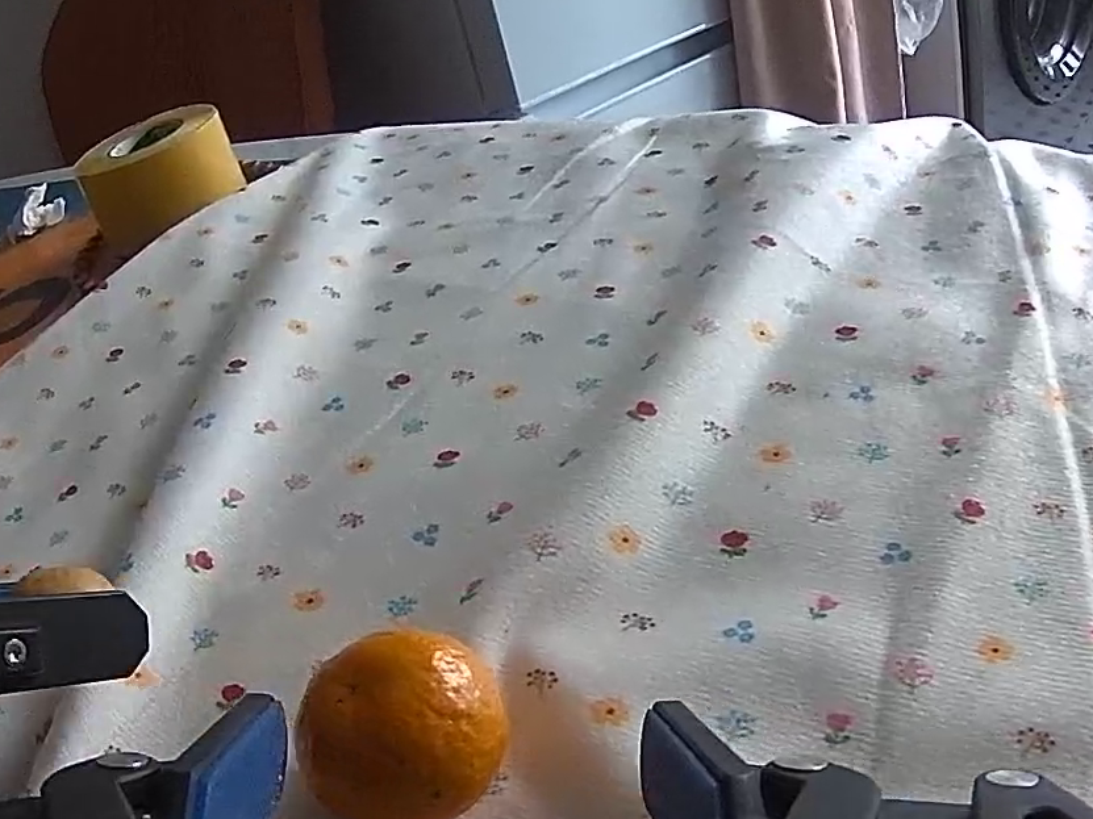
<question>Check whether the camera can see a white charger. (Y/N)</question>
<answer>N</answer>
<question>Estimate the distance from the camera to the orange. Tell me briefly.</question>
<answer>The orange is at a depth of 6.5 in.</answer>
